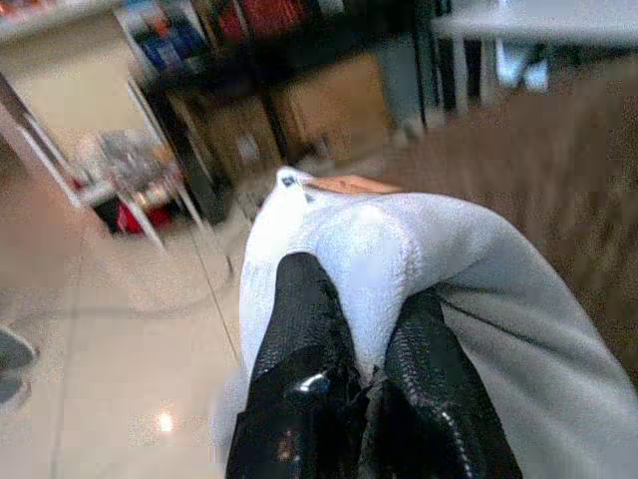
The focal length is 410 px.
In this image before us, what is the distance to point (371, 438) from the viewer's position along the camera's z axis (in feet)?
0.199

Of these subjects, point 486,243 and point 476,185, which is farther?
point 476,185

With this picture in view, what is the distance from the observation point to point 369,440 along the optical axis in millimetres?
61

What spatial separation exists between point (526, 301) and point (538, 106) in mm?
521

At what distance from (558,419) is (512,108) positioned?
1.769 ft

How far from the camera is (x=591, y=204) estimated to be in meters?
0.475

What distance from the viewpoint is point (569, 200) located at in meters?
0.495

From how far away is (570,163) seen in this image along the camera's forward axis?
494 millimetres

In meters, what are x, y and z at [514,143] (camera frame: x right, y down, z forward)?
(0.261, -0.124, 0.537)

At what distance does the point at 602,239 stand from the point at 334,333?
0.518m

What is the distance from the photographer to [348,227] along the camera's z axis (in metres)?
0.077

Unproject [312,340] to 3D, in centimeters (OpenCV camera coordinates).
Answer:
(-0.1, 1.5, 6.1)

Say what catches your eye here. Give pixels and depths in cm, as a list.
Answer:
- white pillow (419, 250): 6.8 cm

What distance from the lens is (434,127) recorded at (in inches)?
24.68

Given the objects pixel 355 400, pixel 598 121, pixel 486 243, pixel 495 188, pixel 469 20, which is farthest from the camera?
pixel 469 20

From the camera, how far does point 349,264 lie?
2.85 inches

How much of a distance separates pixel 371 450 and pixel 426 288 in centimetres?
2.9
